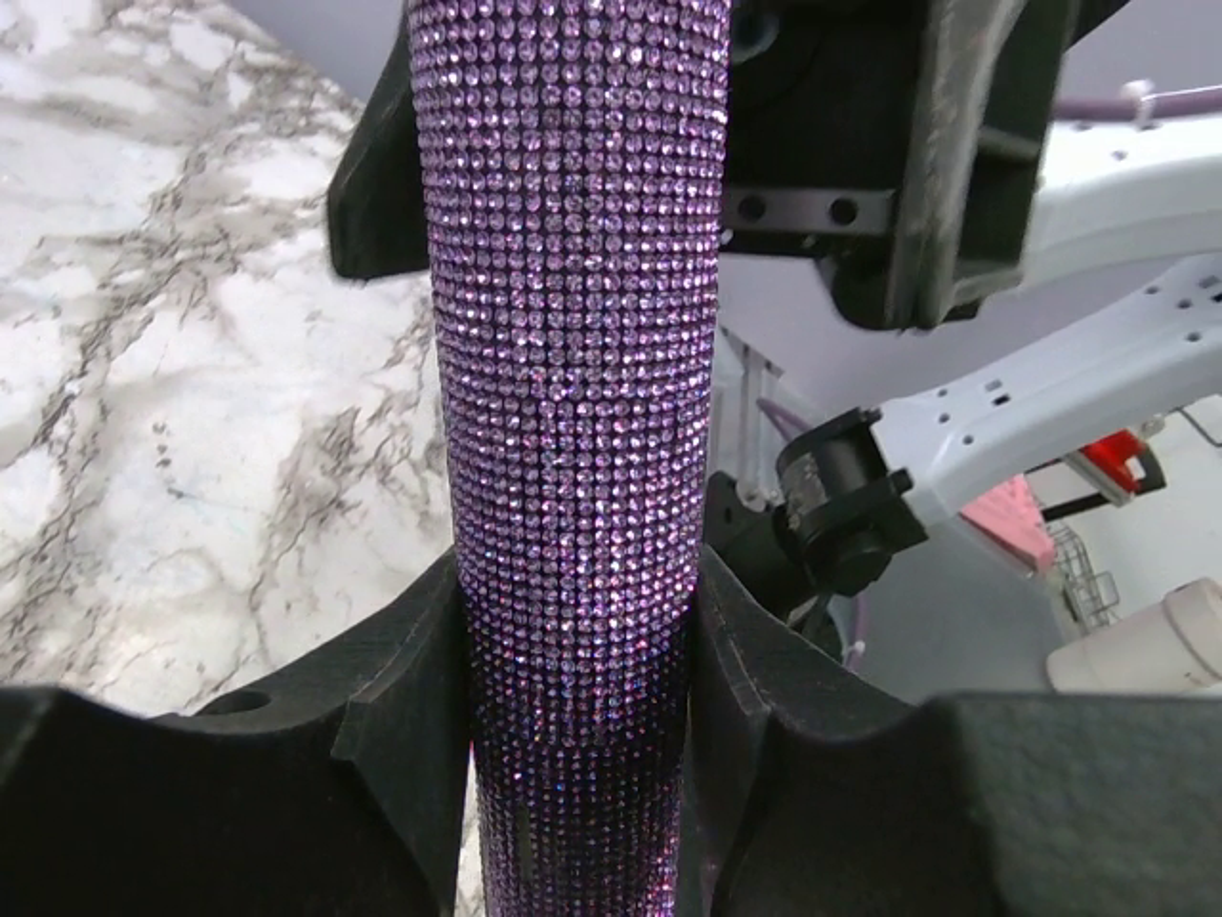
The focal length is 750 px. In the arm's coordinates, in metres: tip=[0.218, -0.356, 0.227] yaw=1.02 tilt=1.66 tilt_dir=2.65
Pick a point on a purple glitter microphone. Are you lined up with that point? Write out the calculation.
Purple glitter microphone: at (569, 115)
Going straight down, the gripper lands at: (583, 562)
Offset right in the picture ≈ -0.047 m
Offset up in the picture ≈ -0.007 m (measured in the arm's xy plane; from this camera angle, the point appears above the landing spot)
Picture right, in the arm's axes = (cos(yaw), sin(yaw)) = (cos(1.02), sin(1.02)) = (0.523, 0.852)
Picture up, in the arm's axes = (-sin(yaw), cos(yaw)) = (-0.852, 0.523)
Move = offset right · picture right + offset up · picture up = -0.047 · (0.523, 0.852) + (-0.007) · (-0.852, 0.523) = (-0.019, -0.044) m
New position = tip + move = (0.218, -0.356) + (-0.019, -0.044) = (0.199, -0.400) m
Length of the move = √((-0.019)² + (-0.044)²) = 0.048 m
Lined up (within 0.02 m)? 0.048 ≥ 0.02, so no
